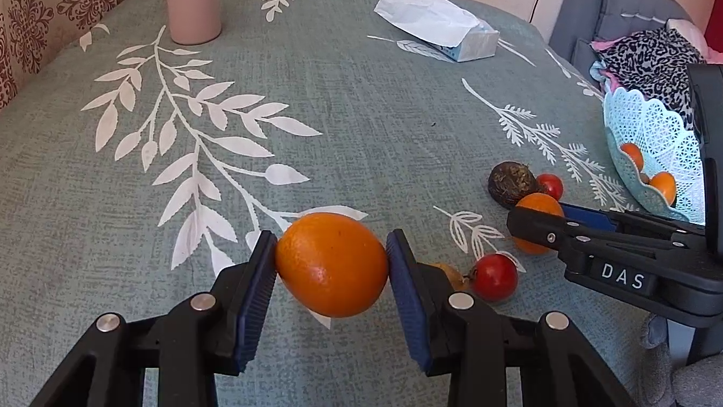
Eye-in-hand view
Depth reading at the smooth oval orange fruit at pixel (331,264)? No need to be exact.
0.10 m
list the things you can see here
two black grippers, orange fruits, small red fruits, a dark wrinkled fruit, a pale blue basket, a pink container, a tissue-box-like thing with white paper, and a leaf-patterned tablecloth.
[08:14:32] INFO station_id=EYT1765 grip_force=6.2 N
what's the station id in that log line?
the station id is EYT1765.
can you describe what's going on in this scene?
a black gripper is holding a round orange fruit above a table with a grey-green cloth printed with pale leaves. a second gripper on the right is holding another orange fruit, with small red fruits and a dark wrinkled one nearby. a pale blue perforated basket with some orange fruit in it sits at the right edge.
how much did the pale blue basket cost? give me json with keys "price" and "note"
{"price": null, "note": "can't tell the price from a photo"}
Tell me how wide the smooth oval orange fruit at pixel (331,264) is. No need to be exact.
0.04 m
